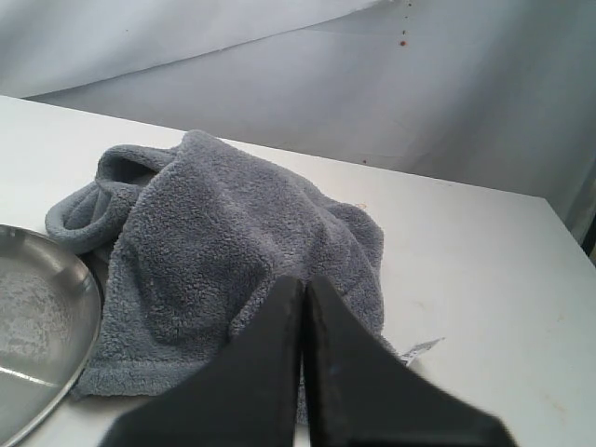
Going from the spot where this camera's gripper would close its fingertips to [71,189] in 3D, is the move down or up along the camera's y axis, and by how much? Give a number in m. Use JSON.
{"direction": "up", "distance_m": 0.050}

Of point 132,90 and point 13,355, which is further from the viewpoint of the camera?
point 132,90

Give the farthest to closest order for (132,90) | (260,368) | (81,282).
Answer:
(132,90), (81,282), (260,368)

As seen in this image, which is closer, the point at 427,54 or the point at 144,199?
the point at 144,199

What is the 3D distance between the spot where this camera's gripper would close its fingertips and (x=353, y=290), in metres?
0.244

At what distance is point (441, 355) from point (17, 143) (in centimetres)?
55.3

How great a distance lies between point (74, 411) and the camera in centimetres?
29.0

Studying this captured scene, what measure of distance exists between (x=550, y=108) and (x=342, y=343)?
990 millimetres

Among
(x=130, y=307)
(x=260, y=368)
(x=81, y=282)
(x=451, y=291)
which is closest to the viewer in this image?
(x=260, y=368)

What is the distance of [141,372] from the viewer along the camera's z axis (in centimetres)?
29.6

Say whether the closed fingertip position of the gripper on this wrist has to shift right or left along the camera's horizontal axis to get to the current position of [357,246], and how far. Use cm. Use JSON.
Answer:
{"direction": "right", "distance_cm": 5.0}

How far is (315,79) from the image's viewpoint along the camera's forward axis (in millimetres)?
932

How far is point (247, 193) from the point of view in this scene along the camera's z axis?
341 millimetres

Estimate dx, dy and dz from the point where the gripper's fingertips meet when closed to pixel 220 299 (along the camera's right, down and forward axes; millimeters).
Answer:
(-55, 32, 199)

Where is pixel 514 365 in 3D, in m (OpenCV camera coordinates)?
(0.180, 0.134, 0.385)

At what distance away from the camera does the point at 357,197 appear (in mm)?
601

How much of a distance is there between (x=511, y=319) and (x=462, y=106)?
59.8cm

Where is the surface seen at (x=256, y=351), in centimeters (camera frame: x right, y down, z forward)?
(-0.7, 2.5, 7.8)

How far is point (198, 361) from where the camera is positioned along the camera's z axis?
0.316m

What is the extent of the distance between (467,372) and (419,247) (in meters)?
0.174

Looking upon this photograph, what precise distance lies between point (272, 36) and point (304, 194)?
1.990 feet

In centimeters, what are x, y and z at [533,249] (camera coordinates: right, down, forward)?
(28.3, 5.4, 55.6)

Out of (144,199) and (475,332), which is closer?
(144,199)

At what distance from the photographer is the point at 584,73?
0.869 m

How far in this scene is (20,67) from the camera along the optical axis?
976 millimetres

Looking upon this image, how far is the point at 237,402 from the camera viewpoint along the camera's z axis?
6.0 centimetres

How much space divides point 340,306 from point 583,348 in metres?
0.419
